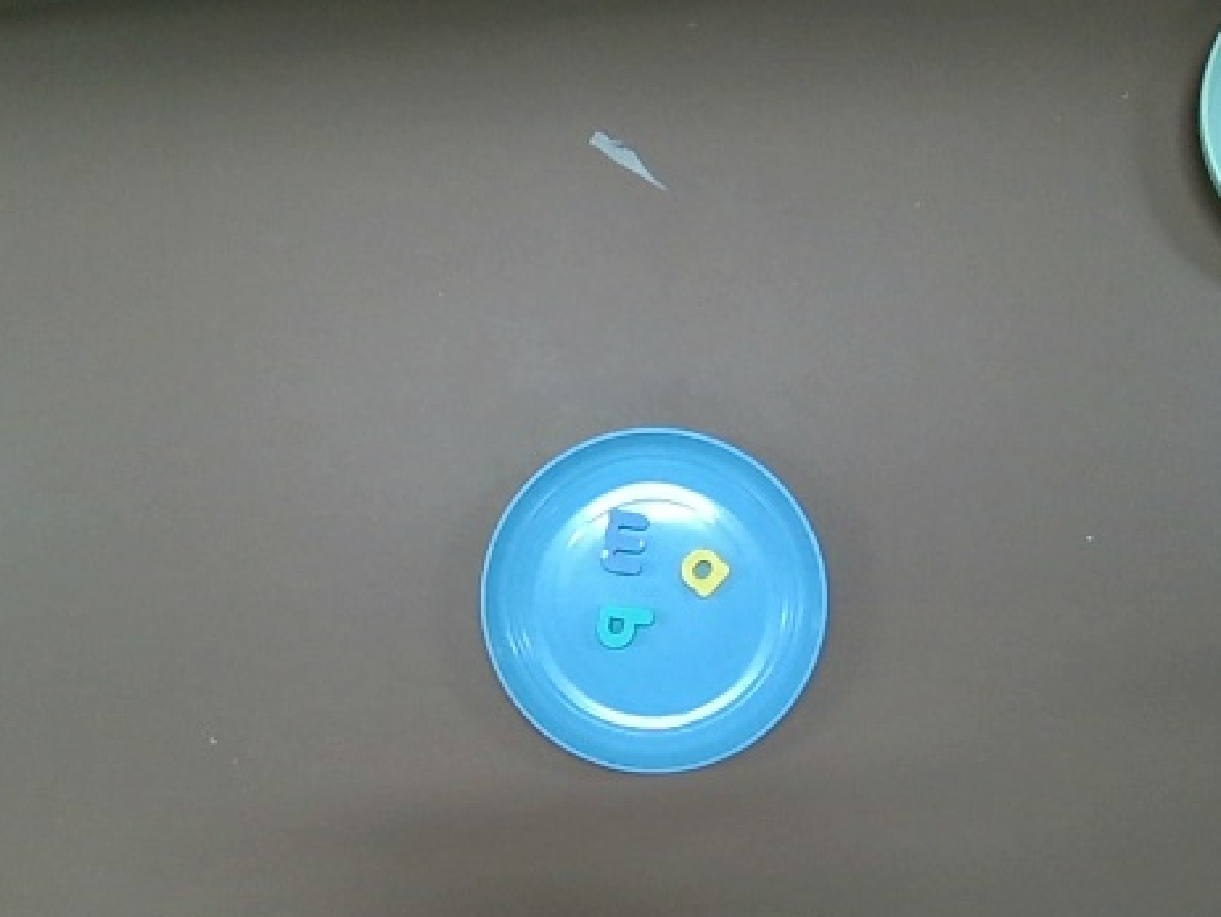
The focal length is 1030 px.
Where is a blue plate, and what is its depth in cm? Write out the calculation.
Pixel: (754, 669)
Edge pixels: (482, 601), (828, 601)
Size in the image = 828 - 482 = 346 px
Physical size ≈ 19.8 cm
Distance from the camera = focal length × physical size / size in the image = 1030 × 19.8 / 346 = 58.9 cm
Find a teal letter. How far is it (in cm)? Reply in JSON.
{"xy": [622, 624], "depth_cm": 60.3}
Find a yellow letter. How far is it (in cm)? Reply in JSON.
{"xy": [706, 574], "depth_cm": 60.1}
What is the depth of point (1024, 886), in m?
0.60
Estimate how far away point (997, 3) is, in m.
0.60
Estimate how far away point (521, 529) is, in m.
0.60
